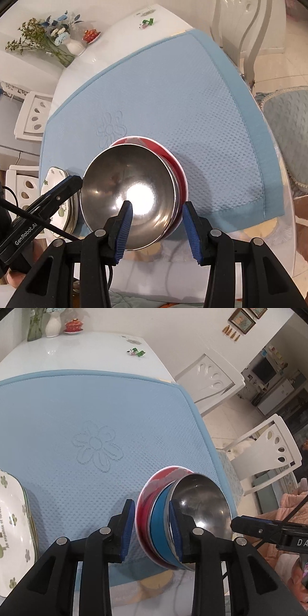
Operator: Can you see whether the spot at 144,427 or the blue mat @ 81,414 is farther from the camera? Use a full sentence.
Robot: Of the spot at 144,427 and the blue mat @ 81,414, the one farther from the camera is the spot at 144,427.
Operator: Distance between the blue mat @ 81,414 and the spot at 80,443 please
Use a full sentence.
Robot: The segment joining the blue mat @ 81,414 and the spot at 80,443 has a length of 2.7 in.
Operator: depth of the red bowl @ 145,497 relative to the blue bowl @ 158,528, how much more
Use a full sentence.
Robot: The camera's distance to the red bowl @ 145,497 is greater than its distance to the blue bowl @ 158,528 by 1.1 in.
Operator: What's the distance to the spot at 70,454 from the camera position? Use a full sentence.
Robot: In this image, the depth of the spot at 70,454 is roughly 8.3 in.
